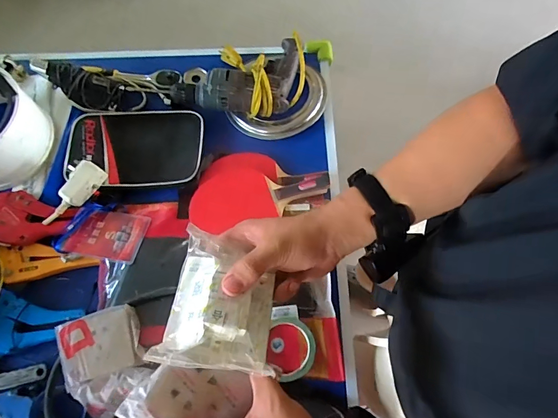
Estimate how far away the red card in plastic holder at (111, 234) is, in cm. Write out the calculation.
Endpoints: (67, 239), (138, 251)
Physical size ≈ 12.7 cm
Size in pixels = √((138 − 67)² + (251 − 239)²) = 72 px
Focal length ≈ 370 px
Distance from the camera = focal length × physical size ÷ size in pixels = 370 × 12.7 ÷ 72 = 65.3 cm
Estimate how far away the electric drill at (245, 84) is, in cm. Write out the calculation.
Endpoints: (170, 95), (304, 73)
Physical size ≈ 27.3 cm
Size in pixels = √((304 − 170)² + (95 − 73)²) = 136 px
Distance from the camera = focal length × physical size ÷ size in pixels = 370 × 27.3 ÷ 136 = 74.3 cm
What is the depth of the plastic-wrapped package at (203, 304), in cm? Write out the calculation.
Endpoints: (190, 223), (190, 368)
Physical size ≈ 12.8 cm
Size in pixels = 368 − 223 = 145 px
Distance from the camera = focal length × physical size ÷ size in pixels = 370 × 12.8 ÷ 145 = 32.7 cm
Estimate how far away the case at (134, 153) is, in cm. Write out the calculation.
Endpoints: (66, 149), (202, 149)
Physical size ≈ 26.8 cm
Size in pixels = 202 − 66 = 136 px
Distance from the camera = focal length × physical size ÷ size in pixels = 370 × 26.8 ÷ 136 = 72.9 cm
